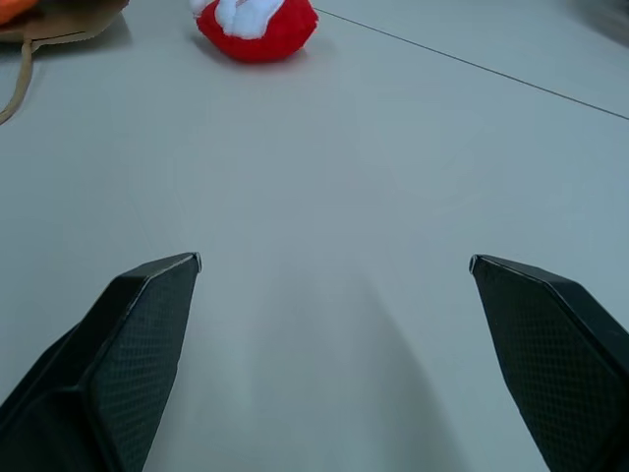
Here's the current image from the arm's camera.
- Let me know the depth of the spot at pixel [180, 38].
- 10.4 inches
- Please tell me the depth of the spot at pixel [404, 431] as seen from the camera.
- 4.5 inches
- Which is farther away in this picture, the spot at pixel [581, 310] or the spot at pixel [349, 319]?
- the spot at pixel [349, 319]
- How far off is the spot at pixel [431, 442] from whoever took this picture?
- 4.4 inches
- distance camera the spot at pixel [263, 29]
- 8.9 inches
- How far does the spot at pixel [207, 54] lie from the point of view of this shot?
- 10.0 inches
